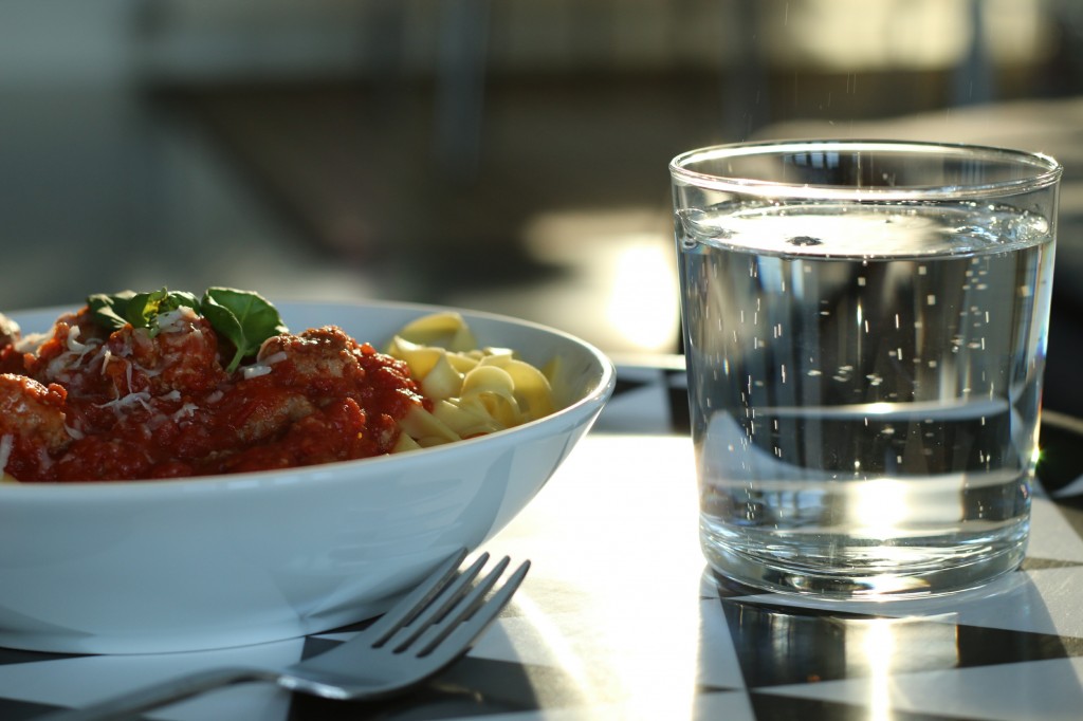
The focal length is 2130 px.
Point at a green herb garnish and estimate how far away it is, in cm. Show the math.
Location: (215, 308)
Edge pixels: (87, 303), (288, 329)
Size in pixels = sqrt((288 - 87)^2 + (329 - 303)^2) = 203 px
Real size: about 4.8 cm
Distance from the camera = focal length * real size / size in pixels = 2130 * 4.8 / 203 = 50.4 cm
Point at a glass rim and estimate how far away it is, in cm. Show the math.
Location: (851, 145)
Edge pixels: (670, 168), (1063, 171)
Size in pixels = sqrt((1063 - 670)^2 + (171 - 168)^2) = 393 px
Real size: about 8.6 cm
Distance from the camera = focal length * real size / size in pixels = 2130 * 8.6 / 393 = 46.6 cm
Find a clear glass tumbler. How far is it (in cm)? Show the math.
Location: (865, 358)
Edge pixels: (862, 141), (868, 595)
Size in pixels = sqrt((868 - 862)^2 + (595 - 141)^2) = 454 px
Real size: about 9.7 cm
Distance from the camera = focal length * real size / size in pixels = 2130 * 9.7 / 454 = 45.5 cm
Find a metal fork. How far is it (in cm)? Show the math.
Location: (365, 654)
Edge pixels: (40, 719), (521, 580)
Size in pixels = sqrt((521 - 40)^2 + (719 - 580)^2) = 501 px
Real size: about 9.8 cm
Distance from the camera = focal length * real size / size in pixels = 2130 * 9.8 / 501 = 41.7 cm
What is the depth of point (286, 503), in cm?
41.0
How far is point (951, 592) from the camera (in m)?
0.460
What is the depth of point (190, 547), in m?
0.410
